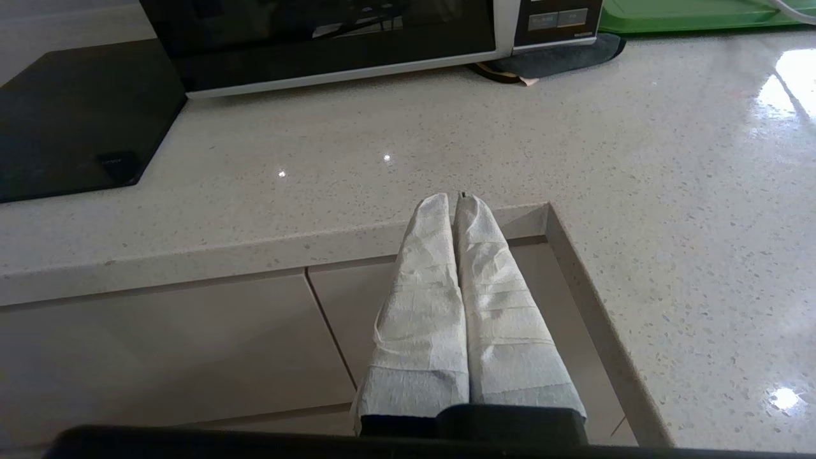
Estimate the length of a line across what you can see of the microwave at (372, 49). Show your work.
Real size: about 41.3 cm
Opposite edges: (164, 49), (540, 49)
Size in pixels = 540 - 164 = 376 px
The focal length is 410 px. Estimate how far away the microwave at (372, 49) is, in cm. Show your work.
Depth = focal length * real size / size in pixels = 410 * 41.3 / 376 = 45.0 cm
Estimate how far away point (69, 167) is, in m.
0.444
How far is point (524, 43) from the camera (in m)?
0.464
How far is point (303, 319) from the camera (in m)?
0.386
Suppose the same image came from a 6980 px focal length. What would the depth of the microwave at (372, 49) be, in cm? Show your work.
Depth = focal length * real size / size in pixels = 6980 * 41.3 / 376 = 766.7 cm
